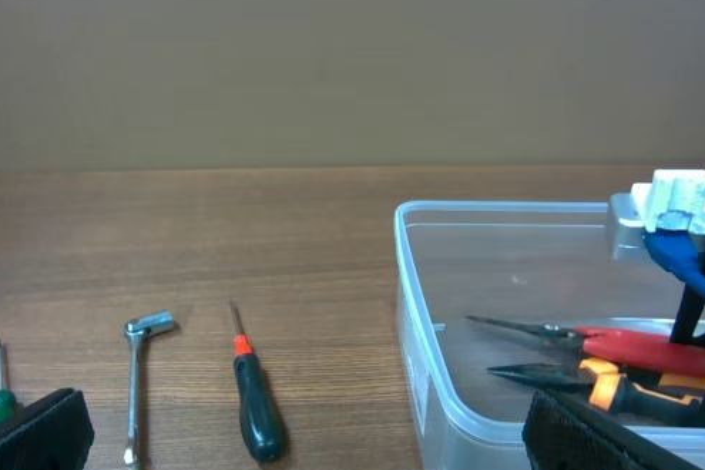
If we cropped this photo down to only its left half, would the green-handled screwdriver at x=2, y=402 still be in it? Yes
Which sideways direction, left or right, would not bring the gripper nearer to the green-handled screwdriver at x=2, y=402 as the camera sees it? Right
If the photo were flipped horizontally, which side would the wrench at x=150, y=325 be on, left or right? Right
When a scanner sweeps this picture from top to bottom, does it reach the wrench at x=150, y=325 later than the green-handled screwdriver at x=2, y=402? No
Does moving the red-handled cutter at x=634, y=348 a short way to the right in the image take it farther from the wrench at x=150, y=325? Yes
